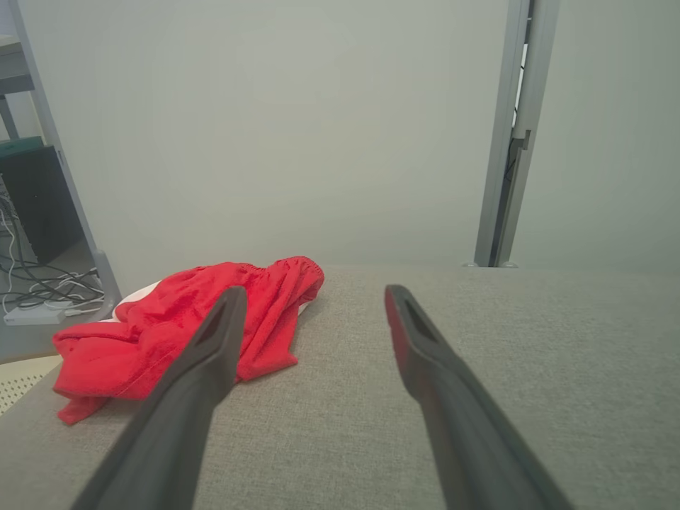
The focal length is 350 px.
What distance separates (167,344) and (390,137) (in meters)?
0.55

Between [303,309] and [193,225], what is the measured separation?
0.57m

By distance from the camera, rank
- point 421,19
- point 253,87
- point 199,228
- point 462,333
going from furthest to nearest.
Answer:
1. point 199,228
2. point 253,87
3. point 421,19
4. point 462,333

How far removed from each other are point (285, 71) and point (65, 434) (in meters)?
0.64

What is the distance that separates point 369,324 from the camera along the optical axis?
0.33 m

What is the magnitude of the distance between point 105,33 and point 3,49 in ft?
0.99

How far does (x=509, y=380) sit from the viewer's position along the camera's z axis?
0.26m

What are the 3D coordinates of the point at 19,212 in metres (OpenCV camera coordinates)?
(-1.266, -0.170, 1.280)

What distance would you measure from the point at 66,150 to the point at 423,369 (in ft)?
3.33

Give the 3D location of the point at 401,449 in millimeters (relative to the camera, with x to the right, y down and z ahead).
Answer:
(39, 121, 213)

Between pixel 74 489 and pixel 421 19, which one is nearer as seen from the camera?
pixel 74 489

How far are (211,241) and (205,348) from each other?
0.80 meters

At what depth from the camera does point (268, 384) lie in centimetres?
26.5

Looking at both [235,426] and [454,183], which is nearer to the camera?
[235,426]

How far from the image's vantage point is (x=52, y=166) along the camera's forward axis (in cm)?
145.9

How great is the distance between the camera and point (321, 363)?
28.3 cm

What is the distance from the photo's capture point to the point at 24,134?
1.62 meters

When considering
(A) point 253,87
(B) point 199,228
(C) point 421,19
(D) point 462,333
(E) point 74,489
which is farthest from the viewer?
(B) point 199,228

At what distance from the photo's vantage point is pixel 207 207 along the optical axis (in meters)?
0.79

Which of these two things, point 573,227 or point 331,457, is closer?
point 331,457

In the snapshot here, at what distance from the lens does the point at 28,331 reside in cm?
99.1

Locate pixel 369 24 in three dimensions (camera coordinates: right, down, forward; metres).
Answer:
(0.049, -0.387, 0.597)

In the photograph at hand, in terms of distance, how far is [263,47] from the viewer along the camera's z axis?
2.087 feet
